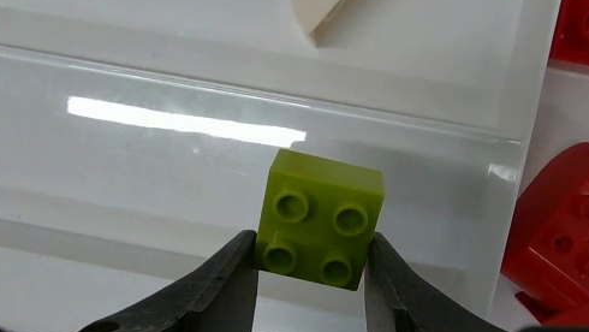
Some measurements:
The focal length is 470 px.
Q: I need to know whether the lime green lego seen at column 321, row 217 is too wide for fingers that open to 10 millimeters. Is it?
A: Yes.
Q: Looking at the frame, which way is the white tray seen at column 234, row 89 from the lime green lego seen at column 321, row 217, up or down?
A: up
Q: camera-relative depth of the white tray seen at column 234, row 89 versus the lime green lego seen at column 321, row 217: closer or farther?
A: farther
